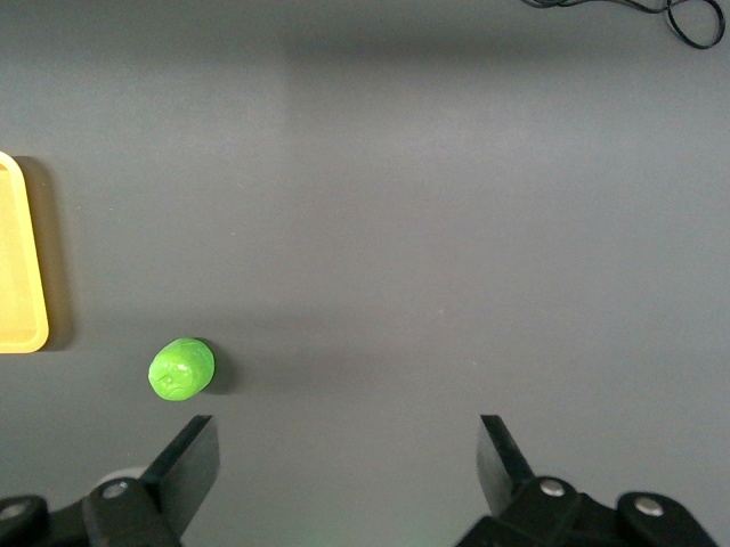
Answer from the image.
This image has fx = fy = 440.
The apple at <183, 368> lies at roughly 54.9 cm from the camera.
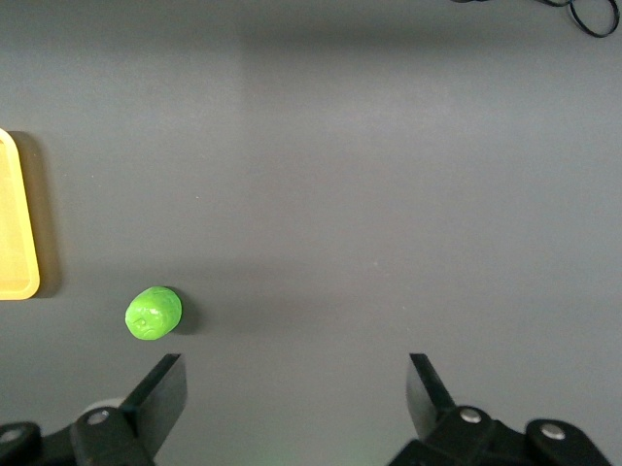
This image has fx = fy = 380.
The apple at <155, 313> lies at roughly 54.7 cm from the camera.
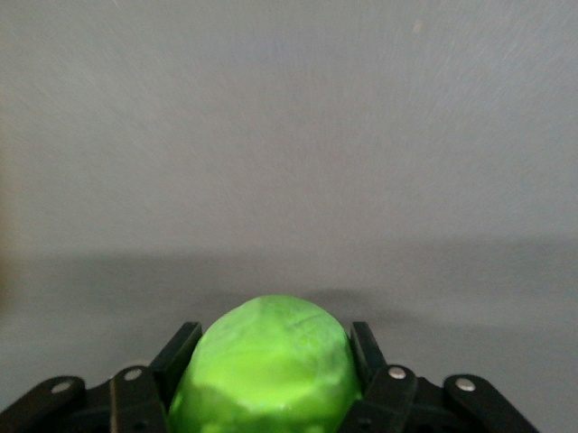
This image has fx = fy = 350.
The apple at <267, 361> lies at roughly 12.2 cm from the camera.
